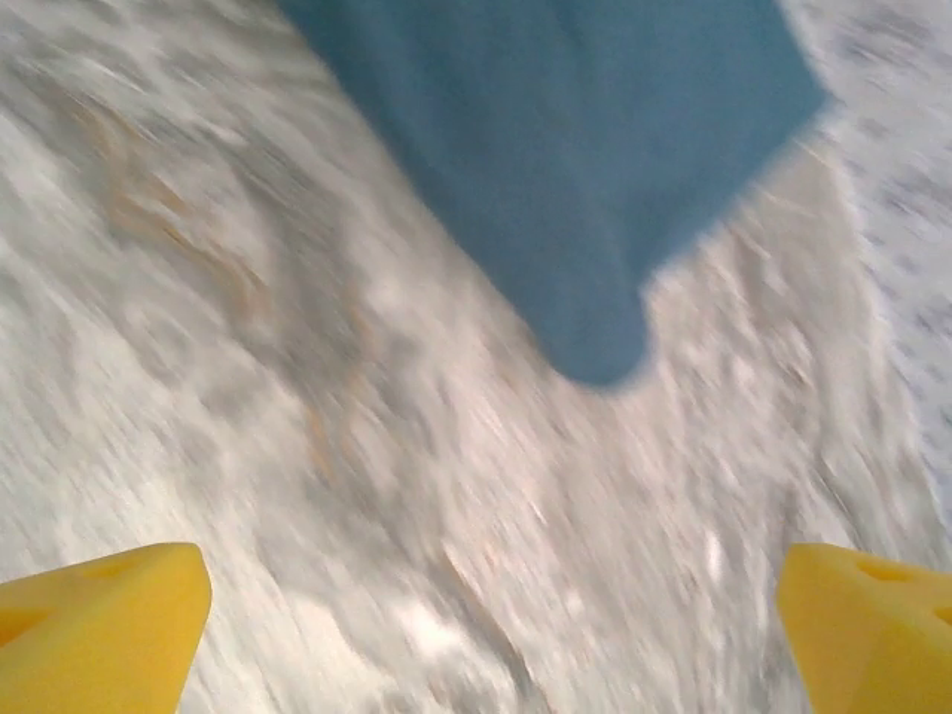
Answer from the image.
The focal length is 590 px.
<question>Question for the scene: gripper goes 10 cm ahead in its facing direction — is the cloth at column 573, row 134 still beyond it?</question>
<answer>yes</answer>
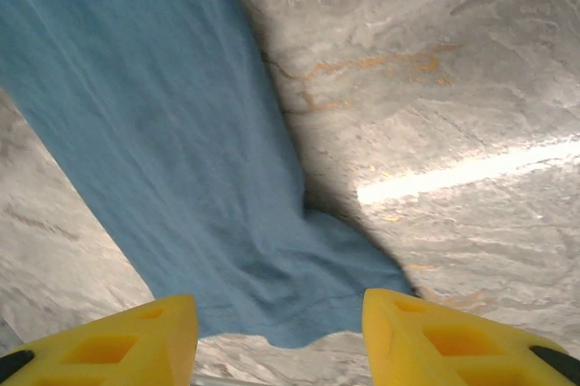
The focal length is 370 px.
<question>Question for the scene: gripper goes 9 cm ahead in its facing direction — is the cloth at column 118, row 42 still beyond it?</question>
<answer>yes</answer>
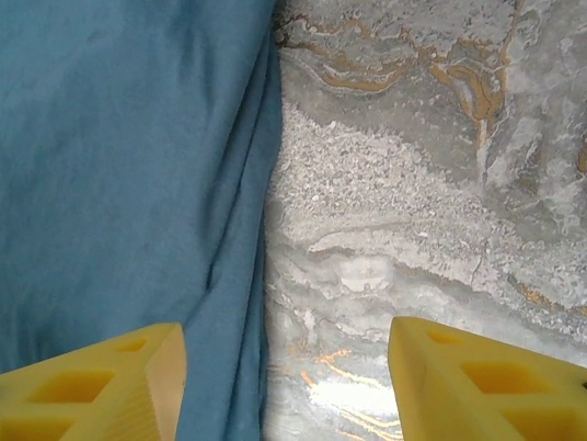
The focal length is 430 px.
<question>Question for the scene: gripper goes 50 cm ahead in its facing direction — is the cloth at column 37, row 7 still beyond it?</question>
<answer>no</answer>
